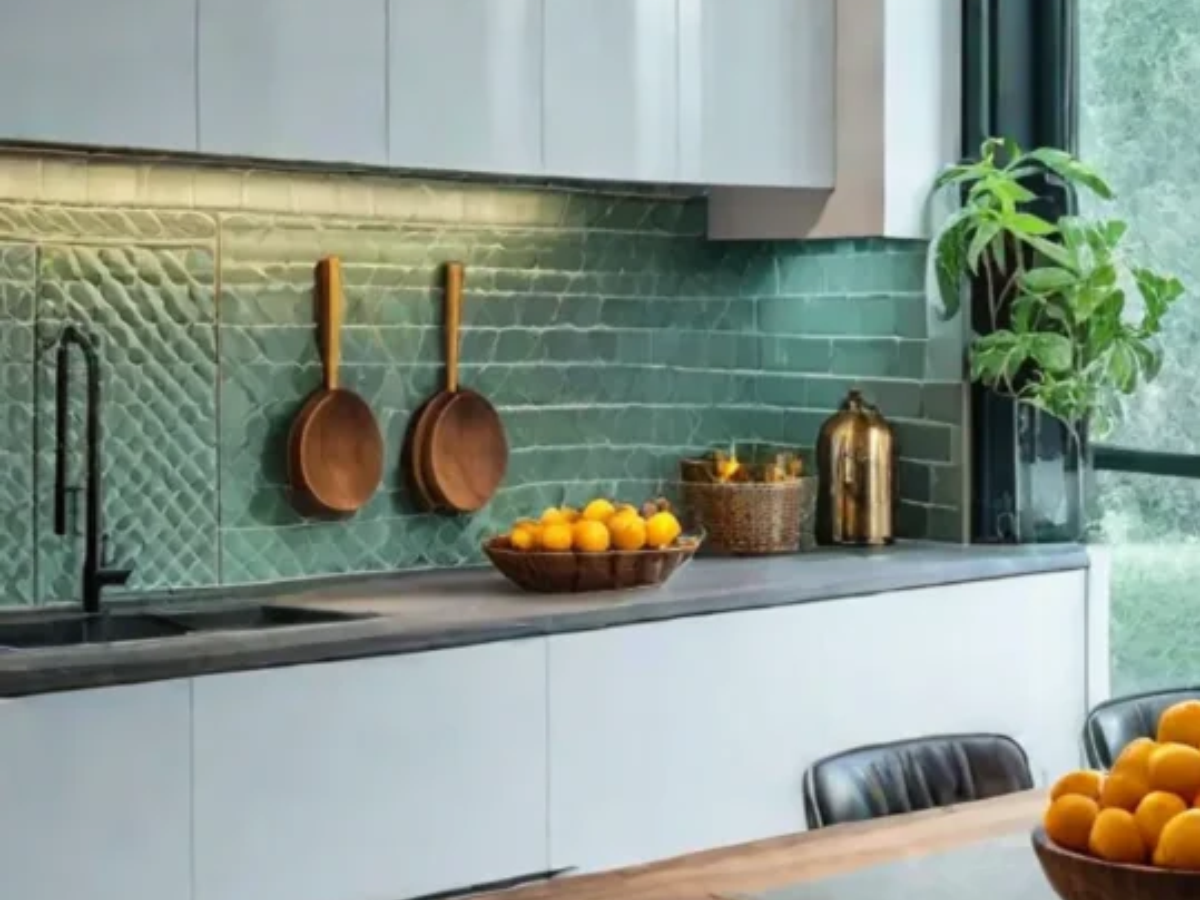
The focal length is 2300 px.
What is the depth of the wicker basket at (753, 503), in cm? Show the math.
Edge pixels: (680, 495), (811, 495)
True size ≈ 24.5 cm
Size in pixels = 811 - 680 = 131 px
Distance = focal length * true size / size in pixels = 2300 * 24.5 / 131 = 430.2 cm
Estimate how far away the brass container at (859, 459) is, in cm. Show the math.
Edge pixels: (856, 390), (854, 547)
True size ≈ 29.9 cm
Size in pixels = sqrt((856 - 854)^2 + (547 - 390)^2) = 157 px
Distance = focal length * true size / size in pixels = 2300 * 29.9 / 157 = 438.0 cm
